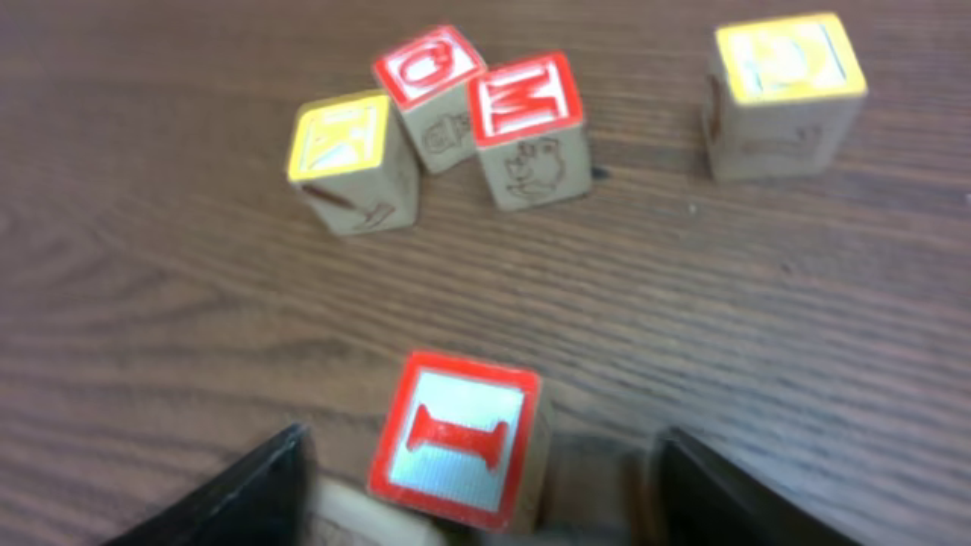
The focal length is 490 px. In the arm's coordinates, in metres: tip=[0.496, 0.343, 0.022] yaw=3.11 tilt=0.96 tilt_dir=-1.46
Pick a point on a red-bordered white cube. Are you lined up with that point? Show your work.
Red-bordered white cube: pixel (524, 97)
Going straight down, the gripper lands at: (480, 451)
Gap right in the image ≈ 0.012 m
Gap up in the image ≈ 0.093 m
Image right, in the arm's axes = (cos(yaw), sin(yaw)) = (cos(3.11), sin(3.11)) = (-1.000, 0.032)
Image up, in the arm's axes = (-sin(yaw), cos(yaw)) = (-0.032, -1.000)
Move = gap right * image right + gap up * image up = 0.012 * (-1.000, 0.032) + 0.093 * (-0.032, -1.000) = (-0.015, -0.093) m
New position = tip + move = (0.496, 0.343) + (-0.015, -0.093) = (0.481, 0.250) m
Length of the move = sqrt((-0.015)^2 + (-0.093)^2) = 0.094 m
Lined up (within 0.02 m)? 0.094 >= 0.02, so no
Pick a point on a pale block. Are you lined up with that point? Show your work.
Pale block: pixel (352, 172)
Going straight down, the gripper lands at: (480, 451)
Gap right in the image ≈ -0.037 m
Gap up in the image ≈ 0.077 m
Image right, in the arm's axes = (cos(yaw), sin(yaw)) = (cos(3.11), sin(3.11)) = (-1.000, 0.032)
Image up, in the arm's axes = (-sin(yaw), cos(yaw)) = (-0.032, -1.000)
Move = gap right * image right + gap up * image up = -0.037 * (-1.000, 0.032) + 0.077 * (-0.032, -1.000) = (0.035, -0.078) m
New position = tip + move = (0.496, 0.343) + (0.035, -0.078) = (0.531, 0.265) m
Length of the move = sqrt(0.035^2 + (-0.078)^2) = 0.085 m
Lined up (within 0.02 m)? 0.085 >= 0.02, so no
